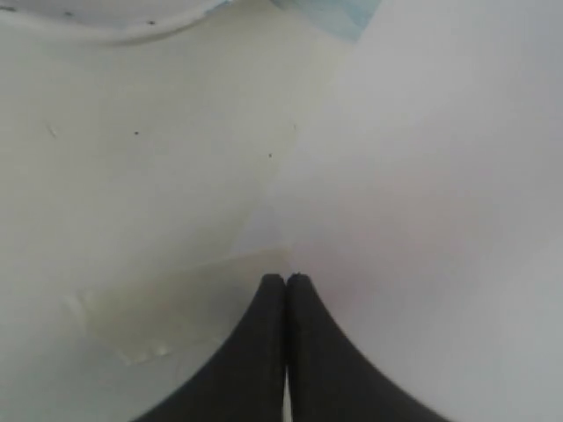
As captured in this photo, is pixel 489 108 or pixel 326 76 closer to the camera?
pixel 326 76

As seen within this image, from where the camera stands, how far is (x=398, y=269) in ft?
0.438

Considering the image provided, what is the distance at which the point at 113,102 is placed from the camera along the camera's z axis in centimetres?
10.8

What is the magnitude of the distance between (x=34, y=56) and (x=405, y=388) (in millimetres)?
132

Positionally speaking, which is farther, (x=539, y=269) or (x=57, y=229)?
(x=539, y=269)

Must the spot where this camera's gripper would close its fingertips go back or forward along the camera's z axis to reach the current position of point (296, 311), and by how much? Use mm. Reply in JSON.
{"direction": "back", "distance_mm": 26}

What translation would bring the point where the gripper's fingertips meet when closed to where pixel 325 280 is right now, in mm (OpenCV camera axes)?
(11, -6, 4)

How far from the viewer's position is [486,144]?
15.7 cm

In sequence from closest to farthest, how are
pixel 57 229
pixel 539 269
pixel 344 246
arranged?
pixel 57 229 < pixel 344 246 < pixel 539 269

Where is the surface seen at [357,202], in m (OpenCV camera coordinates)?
(0.024, 0.003, 0.132)

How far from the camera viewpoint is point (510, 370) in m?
0.144

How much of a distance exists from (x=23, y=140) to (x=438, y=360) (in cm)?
12.9

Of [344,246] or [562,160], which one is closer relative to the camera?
[344,246]

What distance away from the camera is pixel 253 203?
0.388 feet

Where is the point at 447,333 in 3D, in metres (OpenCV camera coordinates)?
(0.052, 0.045, 0.137)

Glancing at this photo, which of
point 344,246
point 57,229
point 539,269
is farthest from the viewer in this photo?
point 539,269

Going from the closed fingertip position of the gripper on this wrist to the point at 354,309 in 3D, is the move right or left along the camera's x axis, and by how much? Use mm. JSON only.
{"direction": "right", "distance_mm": 20}

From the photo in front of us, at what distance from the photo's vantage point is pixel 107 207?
10.4 cm

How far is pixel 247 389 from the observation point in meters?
0.067

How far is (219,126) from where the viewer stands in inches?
4.64

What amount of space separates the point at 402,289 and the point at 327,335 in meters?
0.055

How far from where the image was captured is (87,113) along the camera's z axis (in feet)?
0.345

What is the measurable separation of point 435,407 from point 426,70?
10.9 cm

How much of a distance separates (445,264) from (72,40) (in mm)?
125

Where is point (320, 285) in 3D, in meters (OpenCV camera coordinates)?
(0.011, 0.027, 0.122)

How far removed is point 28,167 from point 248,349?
0.064m

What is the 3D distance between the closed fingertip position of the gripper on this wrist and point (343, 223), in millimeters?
29
